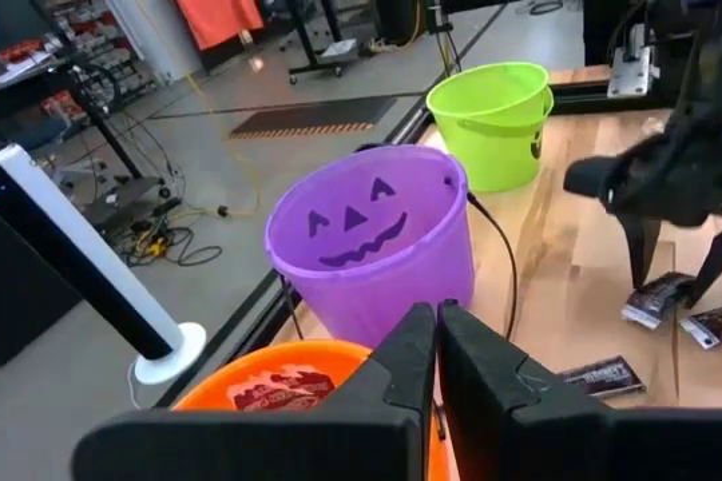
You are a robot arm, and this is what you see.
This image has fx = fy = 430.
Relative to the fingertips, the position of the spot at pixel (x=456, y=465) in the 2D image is lower.
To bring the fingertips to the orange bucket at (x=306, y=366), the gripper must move 2.4 inches left, 3.8 inches down and 4.5 inches forward.
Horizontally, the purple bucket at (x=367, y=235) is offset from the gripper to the left.
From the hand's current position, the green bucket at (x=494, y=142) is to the right.
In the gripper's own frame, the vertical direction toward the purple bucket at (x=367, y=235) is down.
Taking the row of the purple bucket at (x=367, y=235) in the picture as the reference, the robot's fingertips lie below it.
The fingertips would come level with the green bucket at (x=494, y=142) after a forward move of 15.9 inches.
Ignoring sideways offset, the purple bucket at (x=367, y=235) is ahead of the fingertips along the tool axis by 13.5 inches.
